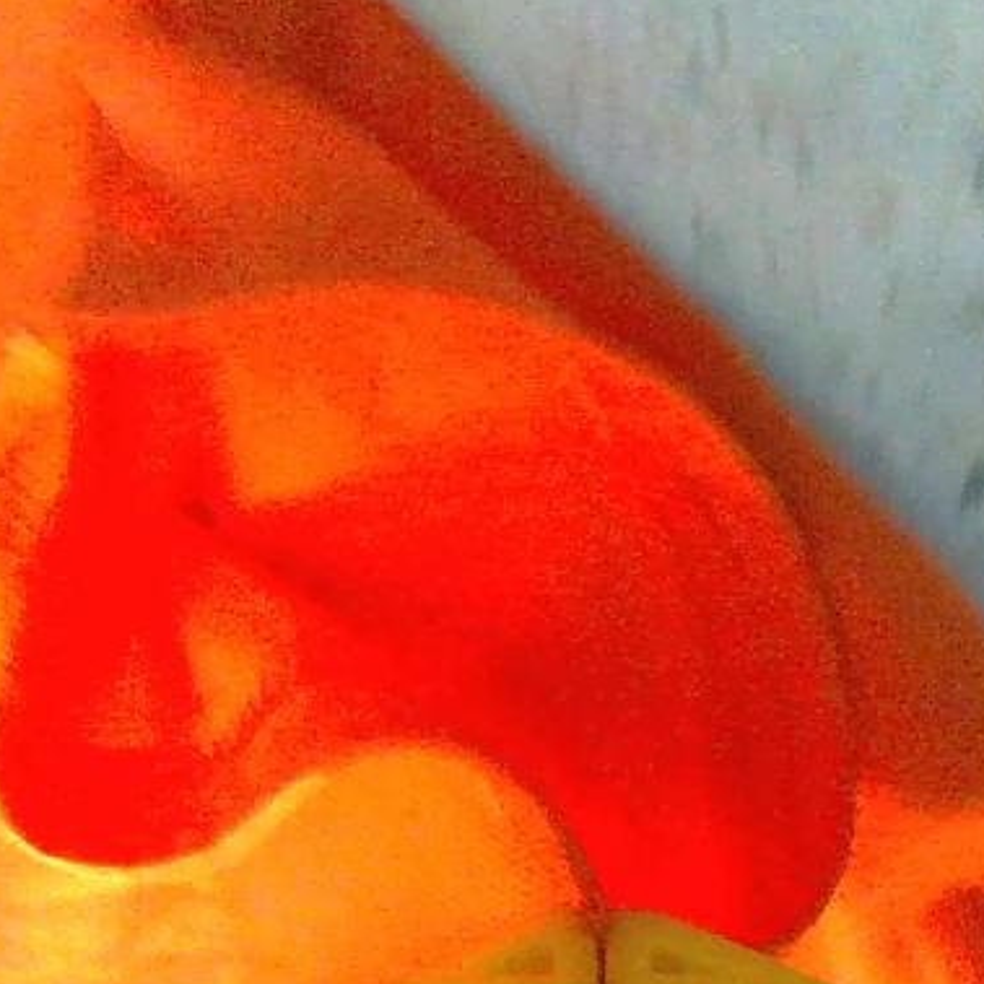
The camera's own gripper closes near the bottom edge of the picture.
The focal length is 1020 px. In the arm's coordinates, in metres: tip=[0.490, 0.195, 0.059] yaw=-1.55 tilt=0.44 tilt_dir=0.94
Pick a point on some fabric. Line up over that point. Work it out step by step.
Fabric: pixel (375, 616)
Where the gripper would land: (694, 831)
Error right in the image ≈ -0.045 m
Error up in the image ≈ 0.023 m
Image right, in the arm's axes = (cos(yaw), sin(yaw)) = (cos(-1.55), sin(-1.55)) = (0.021, -1.000)
Image up, in the arm's axes = (-sin(yaw), cos(yaw)) = (1.000, 0.021)
Move = error right × image right + error up × image up = -0.045 × (0.021, -1.000) + 0.023 × (1.000, 0.021) = (0.022, 0.045) m
Goal = tip + move = (0.490, 0.195) + (0.022, 0.045) = (0.512, 0.240) m
Distance to move = √(0.022² + 0.045²) = 0.050 m
Lined up before moving (within 0.02 m)? 0.050 ≥ 0.02, so no
